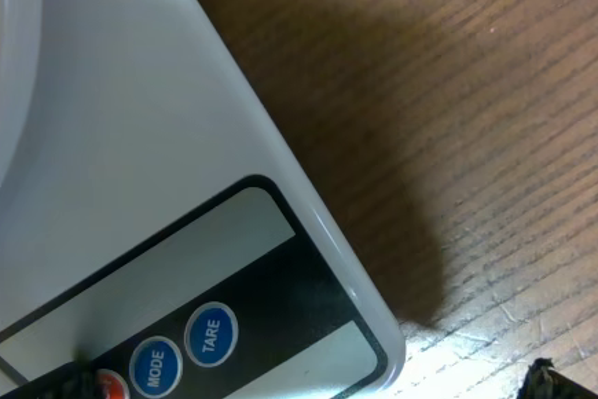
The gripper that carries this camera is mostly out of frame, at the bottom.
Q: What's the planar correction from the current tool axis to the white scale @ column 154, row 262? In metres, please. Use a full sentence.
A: Move the gripper 0.030 m to the left and 0.029 m up.
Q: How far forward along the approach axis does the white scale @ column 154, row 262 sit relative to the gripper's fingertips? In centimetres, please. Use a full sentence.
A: The white scale @ column 154, row 262 lies ahead of the gripper tips, along the gripper axis, by 0.5 cm.
